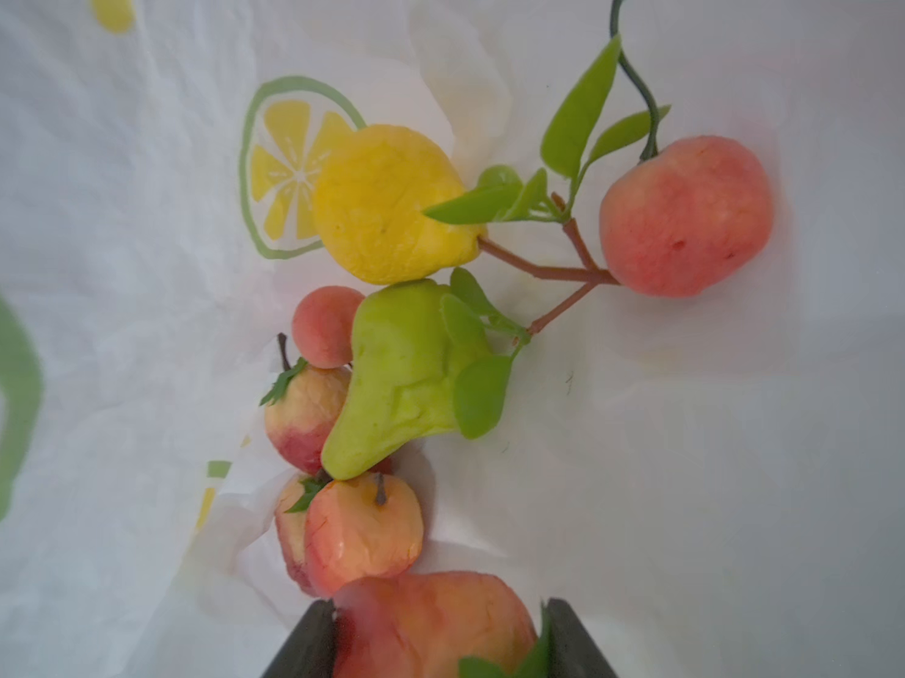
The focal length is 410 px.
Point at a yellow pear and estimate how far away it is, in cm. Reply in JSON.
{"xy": [391, 203], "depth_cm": 12.7}
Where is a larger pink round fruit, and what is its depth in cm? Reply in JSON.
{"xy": [685, 215], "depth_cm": 10.1}
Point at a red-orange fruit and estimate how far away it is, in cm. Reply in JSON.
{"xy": [413, 639], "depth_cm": 8.1}
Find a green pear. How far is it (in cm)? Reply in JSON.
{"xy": [394, 386], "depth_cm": 14.0}
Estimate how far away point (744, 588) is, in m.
0.103
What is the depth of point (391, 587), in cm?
9.2
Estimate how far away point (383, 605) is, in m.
0.087
